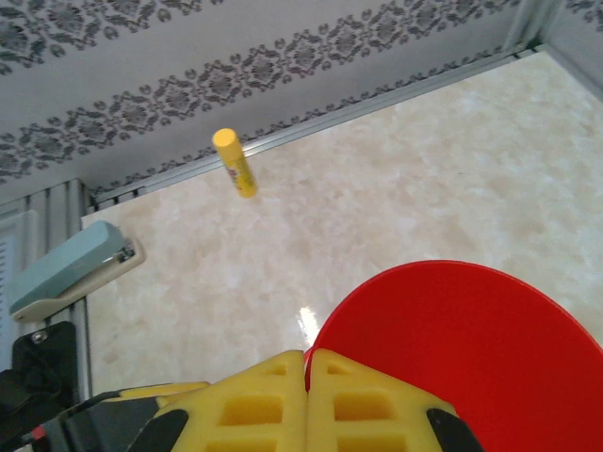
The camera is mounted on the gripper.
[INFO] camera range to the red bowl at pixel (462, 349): 12.7 centimetres
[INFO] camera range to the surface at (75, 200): 52.3 centimetres
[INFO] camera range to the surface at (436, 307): 12.4 centimetres
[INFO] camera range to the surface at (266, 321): 40.5 centimetres
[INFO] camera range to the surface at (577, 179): 43.7 centimetres
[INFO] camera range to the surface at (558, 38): 54.8 centimetres
